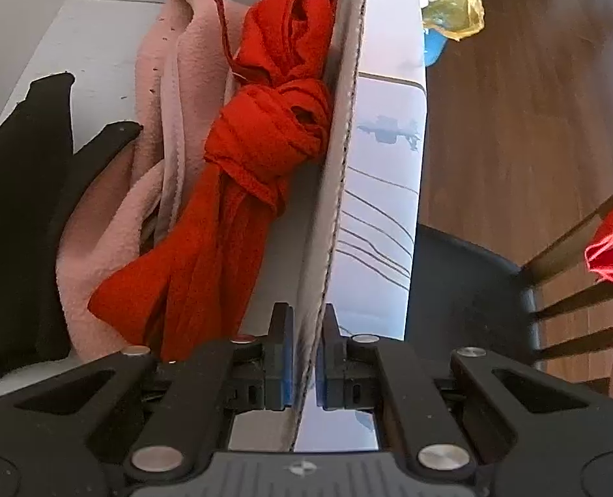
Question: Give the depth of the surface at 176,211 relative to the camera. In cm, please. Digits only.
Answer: 20.2

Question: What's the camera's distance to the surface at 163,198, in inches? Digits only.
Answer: 7.8

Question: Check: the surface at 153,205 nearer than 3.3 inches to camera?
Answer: no

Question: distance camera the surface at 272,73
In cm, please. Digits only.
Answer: 19.7

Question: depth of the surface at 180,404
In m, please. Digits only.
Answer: 0.070

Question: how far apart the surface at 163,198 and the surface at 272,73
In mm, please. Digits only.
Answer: 71

